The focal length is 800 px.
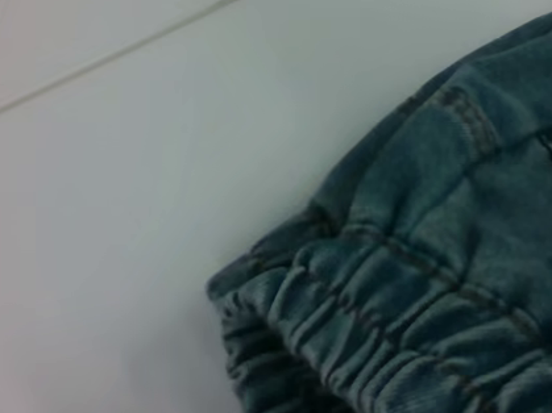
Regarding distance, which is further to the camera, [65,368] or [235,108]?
[235,108]

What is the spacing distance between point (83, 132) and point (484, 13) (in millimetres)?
157

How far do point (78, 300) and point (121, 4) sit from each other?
0.443 ft

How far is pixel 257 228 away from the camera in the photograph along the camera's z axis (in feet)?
0.857

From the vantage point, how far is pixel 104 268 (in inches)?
10.16

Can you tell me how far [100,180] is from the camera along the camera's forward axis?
0.278 meters

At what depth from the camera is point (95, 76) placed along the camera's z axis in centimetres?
30.6

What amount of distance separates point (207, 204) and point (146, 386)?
0.064 m

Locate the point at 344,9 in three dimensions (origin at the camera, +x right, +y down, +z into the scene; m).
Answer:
(0.027, -0.078, 0.314)

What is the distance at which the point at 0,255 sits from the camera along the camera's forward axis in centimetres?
26.5

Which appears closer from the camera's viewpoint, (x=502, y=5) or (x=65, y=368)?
(x=65, y=368)

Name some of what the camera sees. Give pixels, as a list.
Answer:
- waistband (394, 383)

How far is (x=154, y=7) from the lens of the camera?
0.325m

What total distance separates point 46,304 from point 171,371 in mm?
48

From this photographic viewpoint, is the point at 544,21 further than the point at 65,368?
Yes

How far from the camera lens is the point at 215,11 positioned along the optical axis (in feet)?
1.051

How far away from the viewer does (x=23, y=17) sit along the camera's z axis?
32.9 centimetres

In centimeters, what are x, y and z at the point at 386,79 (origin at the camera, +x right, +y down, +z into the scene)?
(4.0, -4.6, 29.1)
